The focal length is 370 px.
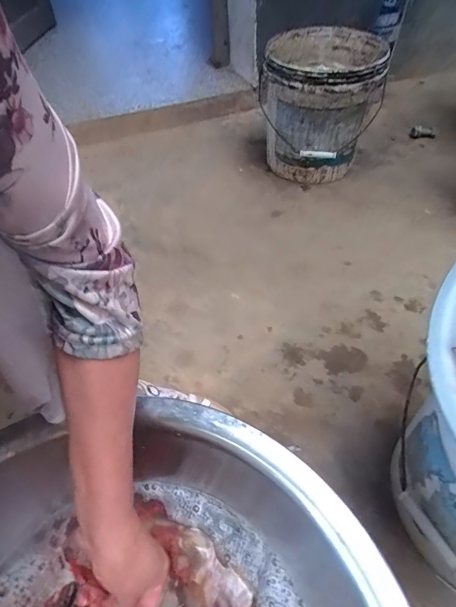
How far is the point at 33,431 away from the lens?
0.354m

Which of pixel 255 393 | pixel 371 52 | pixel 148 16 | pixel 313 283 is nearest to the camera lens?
pixel 255 393

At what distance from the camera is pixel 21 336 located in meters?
0.260

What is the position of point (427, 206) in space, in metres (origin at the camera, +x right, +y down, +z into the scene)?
(0.471, -0.230, 0.877)

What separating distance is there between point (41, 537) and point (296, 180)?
32.25 inches

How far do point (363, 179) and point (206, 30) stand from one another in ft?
2.250

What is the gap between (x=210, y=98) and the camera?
1.028m

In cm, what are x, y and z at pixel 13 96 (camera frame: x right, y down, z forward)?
(-10.5, -10.2, 18.2)

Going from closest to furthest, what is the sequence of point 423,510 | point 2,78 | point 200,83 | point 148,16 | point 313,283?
point 2,78 → point 423,510 → point 313,283 → point 200,83 → point 148,16

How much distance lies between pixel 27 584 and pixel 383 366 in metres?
0.529

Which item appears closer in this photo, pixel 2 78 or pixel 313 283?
pixel 2 78

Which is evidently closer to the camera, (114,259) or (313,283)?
(114,259)

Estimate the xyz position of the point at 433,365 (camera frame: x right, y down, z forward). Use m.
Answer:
(0.153, 0.047, 0.277)

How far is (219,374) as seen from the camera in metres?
0.571

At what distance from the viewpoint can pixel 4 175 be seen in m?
0.194

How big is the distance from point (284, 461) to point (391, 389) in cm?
30.4

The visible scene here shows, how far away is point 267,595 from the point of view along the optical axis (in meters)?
0.366

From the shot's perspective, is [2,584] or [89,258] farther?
[2,584]

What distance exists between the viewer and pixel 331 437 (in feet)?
1.664

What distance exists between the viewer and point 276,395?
54.8 centimetres

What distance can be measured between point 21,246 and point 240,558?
0.367 m

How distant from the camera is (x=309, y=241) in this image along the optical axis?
0.774 meters

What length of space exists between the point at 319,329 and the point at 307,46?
68.5 centimetres
